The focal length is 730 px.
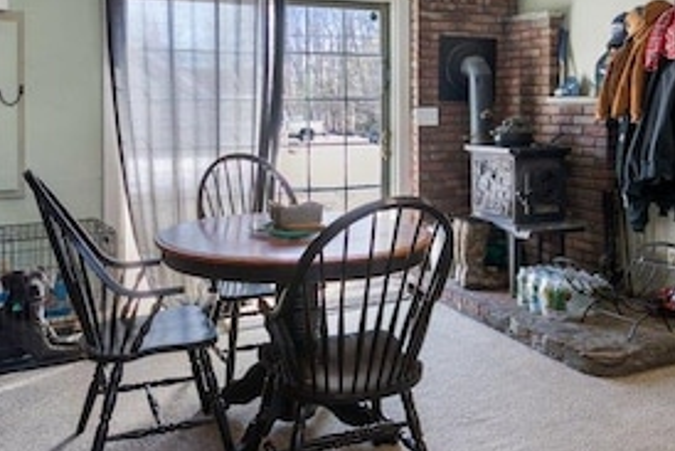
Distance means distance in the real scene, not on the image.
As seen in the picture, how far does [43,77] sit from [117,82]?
0.40 meters

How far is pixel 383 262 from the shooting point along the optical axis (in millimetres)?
2225

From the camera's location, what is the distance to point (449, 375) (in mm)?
3426

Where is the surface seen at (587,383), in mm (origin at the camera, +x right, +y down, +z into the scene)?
(1106, 678, 3246)

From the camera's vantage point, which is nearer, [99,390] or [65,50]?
[99,390]

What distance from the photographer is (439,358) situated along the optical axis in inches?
144

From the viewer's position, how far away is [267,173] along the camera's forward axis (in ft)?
13.7

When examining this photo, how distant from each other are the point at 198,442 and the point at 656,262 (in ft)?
8.41

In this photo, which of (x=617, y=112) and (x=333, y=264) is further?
(x=617, y=112)

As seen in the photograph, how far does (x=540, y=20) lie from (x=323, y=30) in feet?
4.77

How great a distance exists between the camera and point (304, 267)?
2.06 metres

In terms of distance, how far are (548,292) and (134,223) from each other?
234 cm

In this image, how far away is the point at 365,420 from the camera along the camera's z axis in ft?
9.13

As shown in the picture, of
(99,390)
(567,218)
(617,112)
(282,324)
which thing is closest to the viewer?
(282,324)

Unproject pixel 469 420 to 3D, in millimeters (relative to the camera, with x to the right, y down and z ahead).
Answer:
(530, 744, 2971)

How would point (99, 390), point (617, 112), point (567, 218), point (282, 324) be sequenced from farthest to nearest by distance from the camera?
point (567, 218), point (617, 112), point (99, 390), point (282, 324)

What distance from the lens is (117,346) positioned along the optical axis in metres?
2.56

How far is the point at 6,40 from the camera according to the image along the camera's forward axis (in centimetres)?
411

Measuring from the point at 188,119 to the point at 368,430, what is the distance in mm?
2586

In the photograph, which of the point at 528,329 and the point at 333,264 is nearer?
the point at 333,264

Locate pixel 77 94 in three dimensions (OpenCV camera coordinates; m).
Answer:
(-1.46, -0.77, 4.29)

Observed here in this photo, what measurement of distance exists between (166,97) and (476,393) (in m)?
2.43

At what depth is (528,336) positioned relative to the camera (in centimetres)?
372
